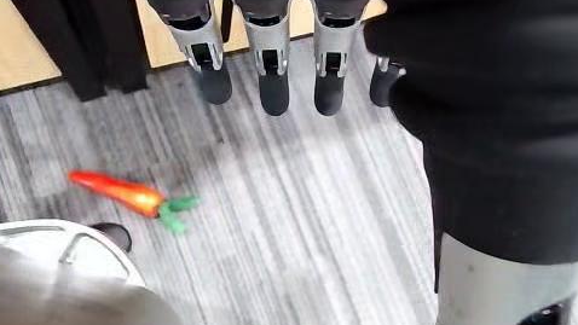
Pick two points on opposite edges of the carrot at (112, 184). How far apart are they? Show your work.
True span ~ 13.4 cm
Endpoints: (82, 170), (158, 206)
Apparent span = sqrt((158 - 82)**2 + (206 - 170)**2) = 84 px
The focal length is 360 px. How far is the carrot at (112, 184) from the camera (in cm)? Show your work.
Distance = focal length * true span / apparent span = 360 * 13.4 / 84 = 57.4 cm
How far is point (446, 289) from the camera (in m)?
0.089
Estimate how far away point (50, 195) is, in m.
0.577
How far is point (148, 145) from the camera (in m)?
0.624
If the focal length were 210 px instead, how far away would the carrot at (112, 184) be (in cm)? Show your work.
Distance = focal length * true span / apparent span = 210 * 13.4 / 84 = 33.5 cm
